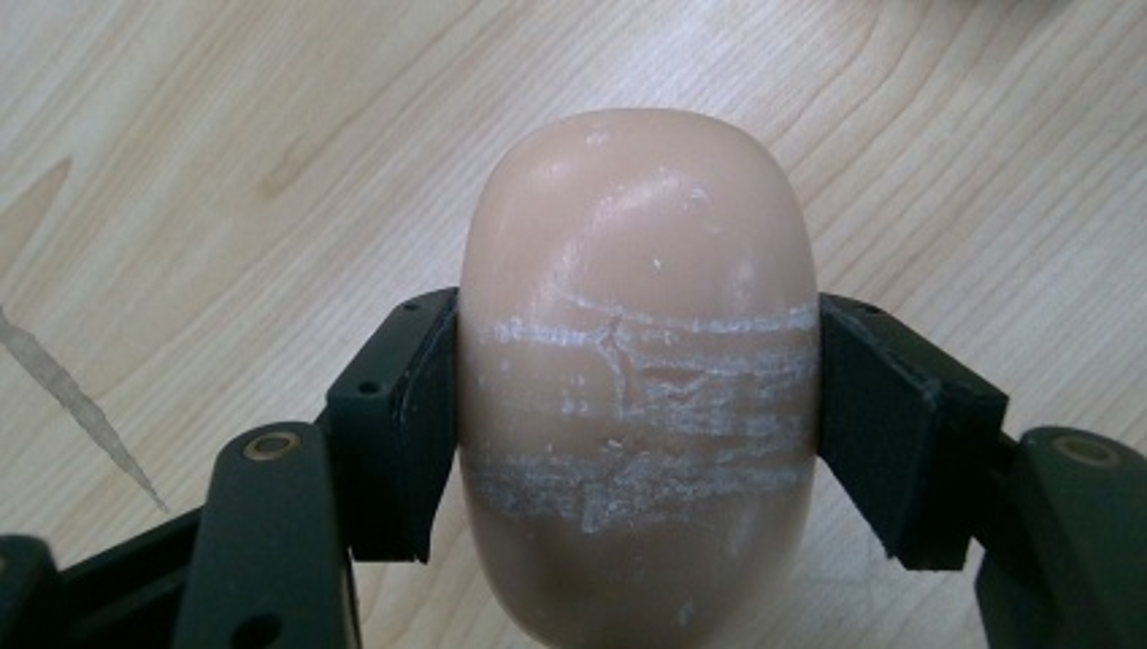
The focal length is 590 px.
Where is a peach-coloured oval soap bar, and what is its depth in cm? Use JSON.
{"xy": [639, 333], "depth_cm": 7.4}
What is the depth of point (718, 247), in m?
0.075
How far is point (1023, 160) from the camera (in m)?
0.150
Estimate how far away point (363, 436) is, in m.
0.068
